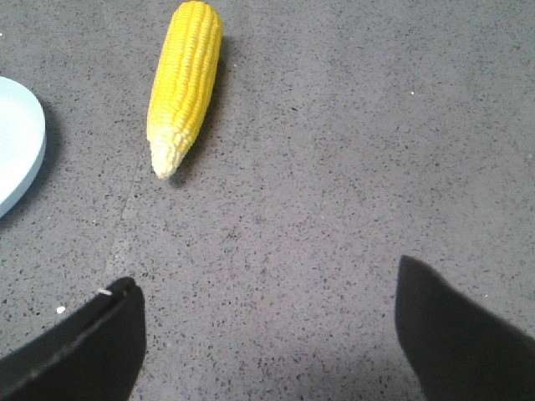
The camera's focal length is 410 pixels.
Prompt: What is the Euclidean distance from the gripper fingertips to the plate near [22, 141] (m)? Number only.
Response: 0.31

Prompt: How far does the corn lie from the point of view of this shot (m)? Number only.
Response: 0.33

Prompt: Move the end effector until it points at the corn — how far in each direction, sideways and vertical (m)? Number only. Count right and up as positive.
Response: (-0.07, +0.04)

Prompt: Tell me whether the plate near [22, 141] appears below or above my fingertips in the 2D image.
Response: above

